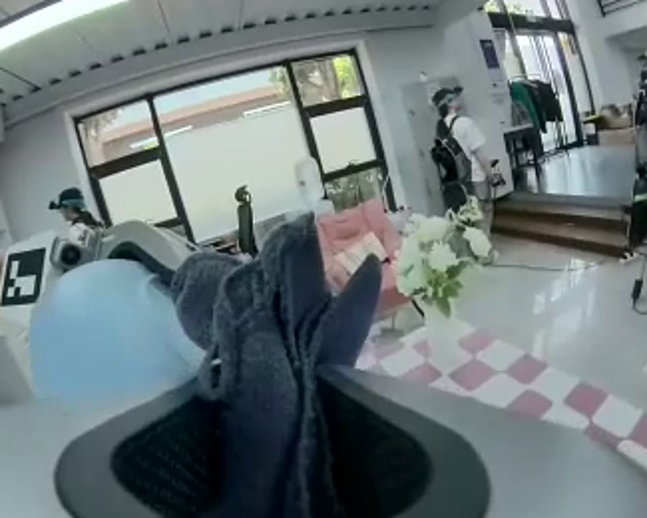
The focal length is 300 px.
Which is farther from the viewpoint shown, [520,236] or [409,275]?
[520,236]

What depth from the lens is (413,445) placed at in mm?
65

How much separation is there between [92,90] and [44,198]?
1.309 m

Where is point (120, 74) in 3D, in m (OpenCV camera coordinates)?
(-2.106, -1.915, 2.355)

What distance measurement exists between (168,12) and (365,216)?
250.5 cm

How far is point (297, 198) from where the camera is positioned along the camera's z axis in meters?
3.536

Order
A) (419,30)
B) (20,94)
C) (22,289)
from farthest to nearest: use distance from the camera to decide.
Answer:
(419,30) → (20,94) → (22,289)

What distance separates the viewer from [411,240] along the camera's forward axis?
0.599m

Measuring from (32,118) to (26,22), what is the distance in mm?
2050

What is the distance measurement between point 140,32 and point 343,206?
296.4cm

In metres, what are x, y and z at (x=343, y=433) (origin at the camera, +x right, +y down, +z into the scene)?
(0.007, 0.054, 0.089)

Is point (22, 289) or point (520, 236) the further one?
point (520, 236)

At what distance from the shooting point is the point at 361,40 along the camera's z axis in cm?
309.1

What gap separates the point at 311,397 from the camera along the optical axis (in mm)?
94

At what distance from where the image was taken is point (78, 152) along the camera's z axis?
2.490 meters

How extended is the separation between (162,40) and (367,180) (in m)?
2.891

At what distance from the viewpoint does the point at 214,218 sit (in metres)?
3.273

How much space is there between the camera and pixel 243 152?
3.241 metres

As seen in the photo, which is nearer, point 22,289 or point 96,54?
point 22,289

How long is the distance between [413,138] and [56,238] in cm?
342.5

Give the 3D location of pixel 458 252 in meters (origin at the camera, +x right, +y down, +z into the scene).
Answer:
(0.257, -0.009, 0.559)

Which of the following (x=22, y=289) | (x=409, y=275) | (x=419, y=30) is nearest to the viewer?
(x=22, y=289)

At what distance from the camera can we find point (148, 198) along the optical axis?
2.987 m
